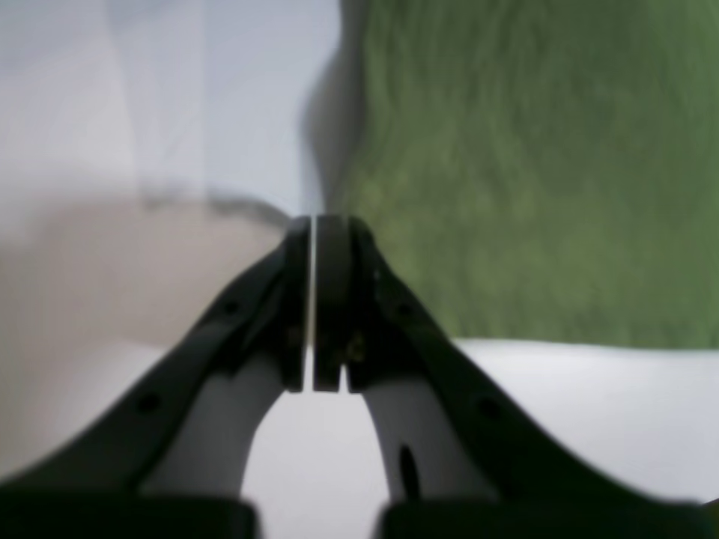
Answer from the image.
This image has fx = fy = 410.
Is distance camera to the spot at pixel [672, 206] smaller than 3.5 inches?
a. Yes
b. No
b
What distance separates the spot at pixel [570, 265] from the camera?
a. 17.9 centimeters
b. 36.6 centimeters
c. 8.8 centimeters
a
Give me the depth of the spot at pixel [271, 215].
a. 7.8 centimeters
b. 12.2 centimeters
b
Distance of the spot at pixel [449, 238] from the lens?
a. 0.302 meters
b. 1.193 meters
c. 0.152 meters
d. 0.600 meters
c
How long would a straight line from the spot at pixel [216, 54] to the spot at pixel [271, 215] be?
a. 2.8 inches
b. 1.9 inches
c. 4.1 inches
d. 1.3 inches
b
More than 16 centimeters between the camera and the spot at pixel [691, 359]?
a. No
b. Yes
b
